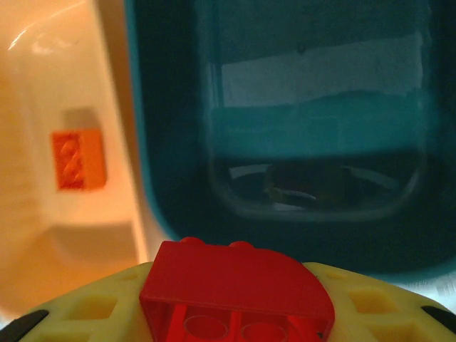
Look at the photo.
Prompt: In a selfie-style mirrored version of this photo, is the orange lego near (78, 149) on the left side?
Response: no

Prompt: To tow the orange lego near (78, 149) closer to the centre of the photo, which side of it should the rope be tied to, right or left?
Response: right

